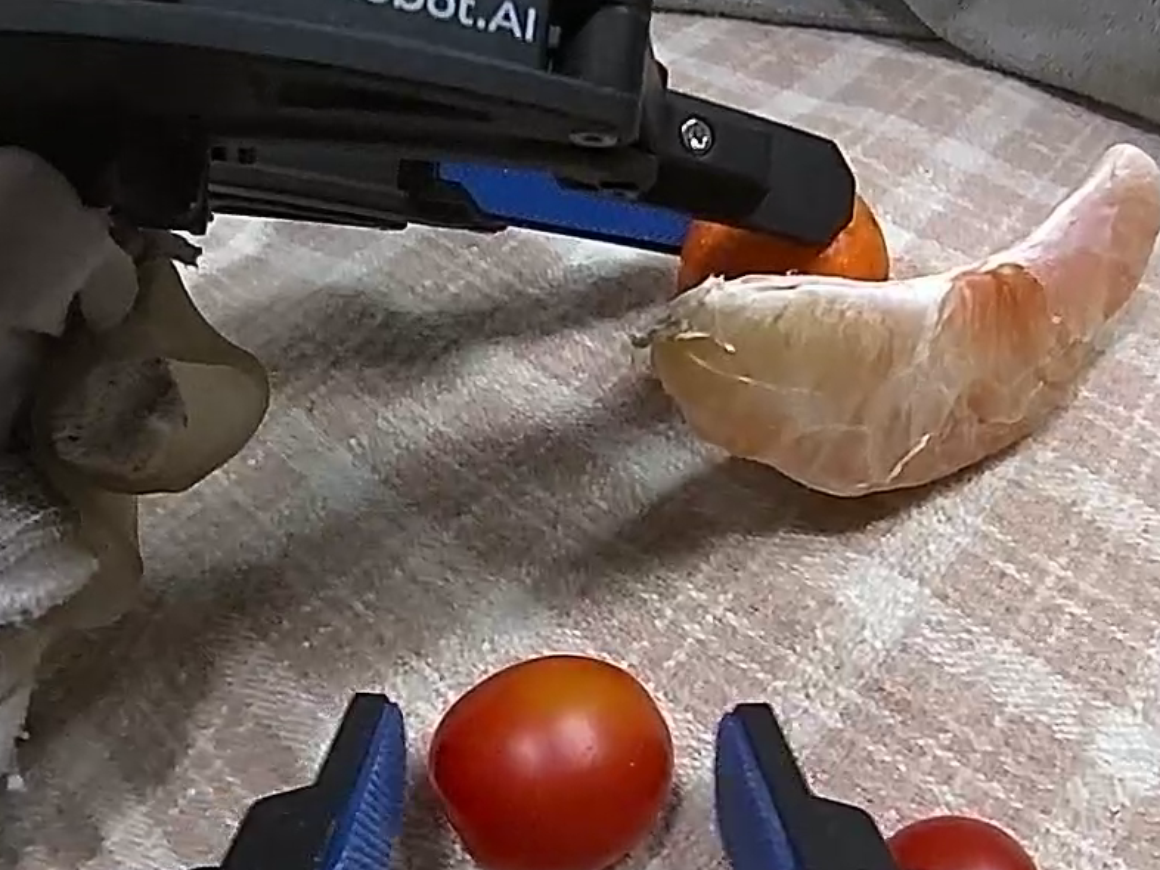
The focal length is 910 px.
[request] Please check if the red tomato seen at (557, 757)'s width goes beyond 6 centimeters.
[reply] no
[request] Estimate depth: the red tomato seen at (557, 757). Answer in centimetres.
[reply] 11.1 centimeters, roughly.
